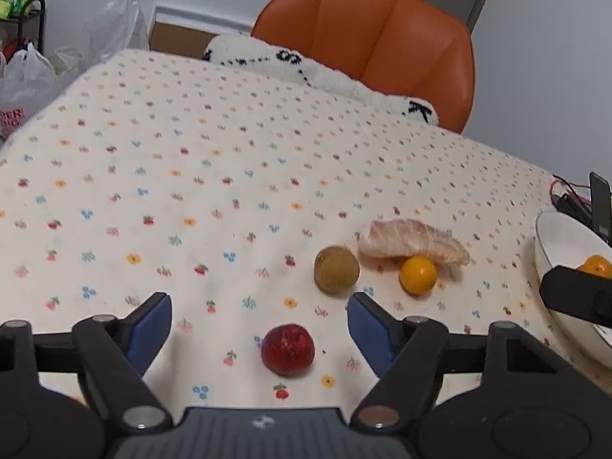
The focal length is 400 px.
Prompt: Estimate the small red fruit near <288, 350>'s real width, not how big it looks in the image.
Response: Probably around 2.6 cm.

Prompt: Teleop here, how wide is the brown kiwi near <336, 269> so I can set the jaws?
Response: Best guess: 2.7 cm.

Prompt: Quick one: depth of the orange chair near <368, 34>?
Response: It's about 79.2 cm away.

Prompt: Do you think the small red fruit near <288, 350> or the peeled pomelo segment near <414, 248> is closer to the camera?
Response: Pretty sure it's the small red fruit.

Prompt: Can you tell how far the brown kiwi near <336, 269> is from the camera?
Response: I'd say 22.2 cm.

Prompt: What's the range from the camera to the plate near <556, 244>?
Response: The camera is 33.2 cm from the plate near <556, 244>.

